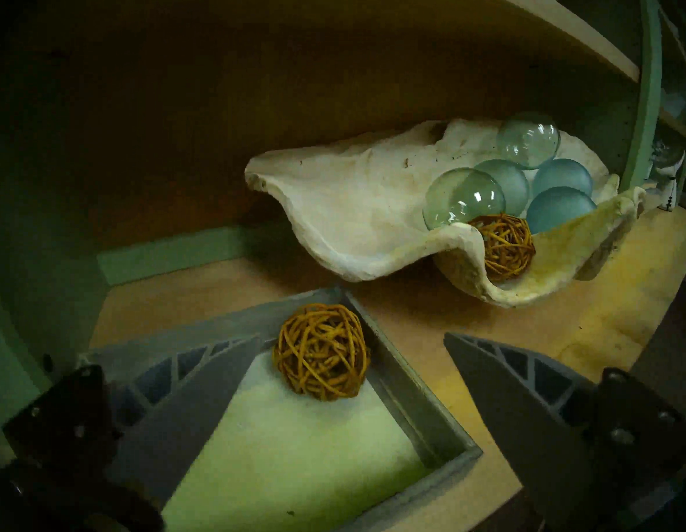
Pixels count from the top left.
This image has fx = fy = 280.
1. Let me know the depth of the surface at <432, 380>. Use centimeters.
Around 26.4 centimeters.
2. hey which is further back, the surface at <255, 53> or the surface at <345, 74>
The surface at <345, 74> is the farther one.
3. Given the shallow grey tray at <403, 394> and the big cream clam-shell bowl at <343, 209>, return the one closer to the camera.
The shallow grey tray is closer to the camera.
4. Along the viewing direction, how far away is the surface at <536, 438>? Use centimeters.
Approximately 5.3 centimeters.
